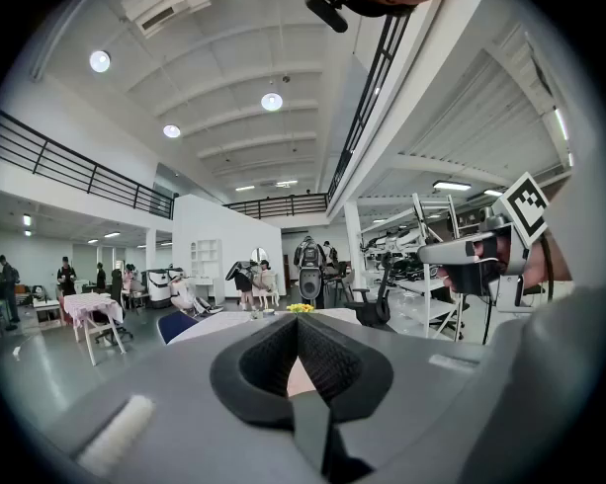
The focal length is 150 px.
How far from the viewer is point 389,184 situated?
3155 millimetres

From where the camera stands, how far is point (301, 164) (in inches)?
288.10

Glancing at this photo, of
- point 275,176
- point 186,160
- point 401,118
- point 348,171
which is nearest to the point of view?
point 401,118

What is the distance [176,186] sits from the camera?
567.1cm

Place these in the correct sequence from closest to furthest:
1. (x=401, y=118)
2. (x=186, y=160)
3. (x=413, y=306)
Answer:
(x=401, y=118) < (x=413, y=306) < (x=186, y=160)

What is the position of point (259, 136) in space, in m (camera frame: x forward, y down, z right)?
(5.288, -4.411, -1.794)

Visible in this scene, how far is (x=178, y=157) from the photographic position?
433.0cm

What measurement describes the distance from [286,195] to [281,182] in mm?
888

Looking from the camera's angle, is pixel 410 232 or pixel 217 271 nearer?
pixel 410 232

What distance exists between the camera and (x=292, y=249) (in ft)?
20.576

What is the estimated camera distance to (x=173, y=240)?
4.098 m

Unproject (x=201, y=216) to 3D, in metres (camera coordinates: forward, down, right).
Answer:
(4.183, -0.811, -3.277)

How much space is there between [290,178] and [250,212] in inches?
149.51

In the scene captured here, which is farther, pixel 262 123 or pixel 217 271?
pixel 262 123

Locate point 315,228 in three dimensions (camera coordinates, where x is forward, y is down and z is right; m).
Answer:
(6.223, -0.563, 0.542)

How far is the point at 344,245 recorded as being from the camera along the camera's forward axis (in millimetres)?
6242

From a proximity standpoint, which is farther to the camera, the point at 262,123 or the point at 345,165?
the point at 262,123

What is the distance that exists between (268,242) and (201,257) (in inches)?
83.28

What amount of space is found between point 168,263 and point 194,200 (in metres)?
3.700

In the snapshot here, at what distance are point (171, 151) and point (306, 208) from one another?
587.1 centimetres

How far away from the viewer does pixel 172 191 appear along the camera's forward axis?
5513 mm

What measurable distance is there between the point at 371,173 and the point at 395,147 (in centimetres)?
63.3

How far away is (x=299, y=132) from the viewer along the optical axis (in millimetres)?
5390
